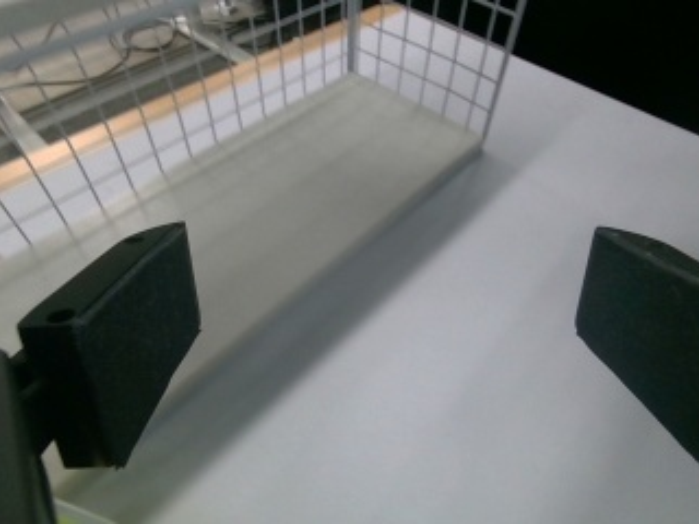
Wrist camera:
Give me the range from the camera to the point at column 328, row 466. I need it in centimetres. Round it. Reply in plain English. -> The z-distance from the camera to the point at column 328, row 466 is 24 centimetres.
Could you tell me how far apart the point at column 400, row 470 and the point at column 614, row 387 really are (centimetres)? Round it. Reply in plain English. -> The point at column 400, row 470 and the point at column 614, row 387 are 14 centimetres apart.
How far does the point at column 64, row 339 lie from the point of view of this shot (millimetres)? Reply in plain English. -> The depth of the point at column 64, row 339 is 64 millimetres.
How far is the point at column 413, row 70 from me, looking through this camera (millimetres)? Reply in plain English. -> The distance between the lens and the point at column 413, row 70 is 480 millimetres.
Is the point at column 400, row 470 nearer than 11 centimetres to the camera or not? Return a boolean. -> False
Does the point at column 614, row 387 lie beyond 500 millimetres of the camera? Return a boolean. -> False
